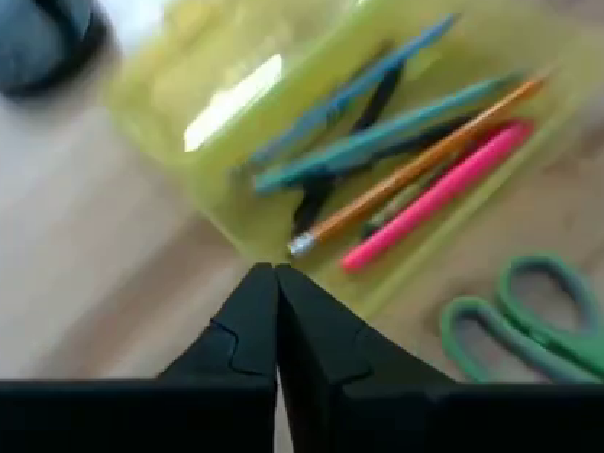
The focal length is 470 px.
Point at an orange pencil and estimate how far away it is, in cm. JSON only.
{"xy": [364, 206], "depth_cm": 27.8}
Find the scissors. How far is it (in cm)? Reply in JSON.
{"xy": [578, 356], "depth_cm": 21.8}
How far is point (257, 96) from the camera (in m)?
0.342
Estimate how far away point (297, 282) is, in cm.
9.4
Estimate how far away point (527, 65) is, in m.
0.294
